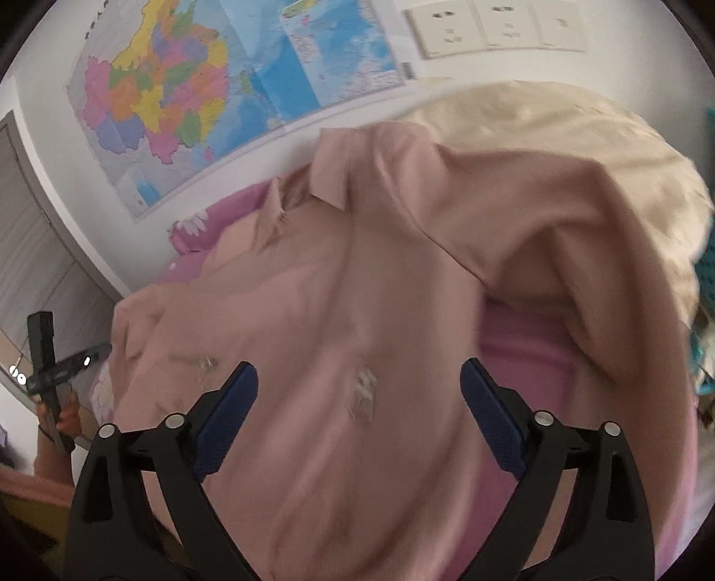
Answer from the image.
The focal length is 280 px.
Prompt: Which one is less deep in the scene, the surface at <546, 329> or the surface at <144, 406>? Answer in a sentence.
Response: In this photo, of the surface at <546, 329> and the surface at <144, 406>, the one closer to the camera is the surface at <546, 329>.

Prompt: Does the camera see the surface at <352, 201> at a greater distance than the surface at <538, 367>? Yes or no?
Response: yes

Prompt: Can you tell if the surface at <345, 172> is more than 40 cm away from the camera? Yes or no?
Response: no

Prompt: Camera distance of the surface at <282, 278>, in cm? Roughly is fine. Answer in a sentence.
Response: The z-distance from the camera to the surface at <282, 278> is 31 cm.

Prompt: Say the depth of the surface at <312, 460>. In cm, please. Roughly is fine. Answer in a sentence.
Response: The surface at <312, 460> lies at roughly 16 cm from the camera.

Prompt: What's the as-the-crow-flies distance from the surface at <345, 172> to the surface at <352, 201>, in cm? Roughly is fine. Answer in a sentence.
Response: The distance of the surface at <345, 172> from the surface at <352, 201> is about 4 cm.

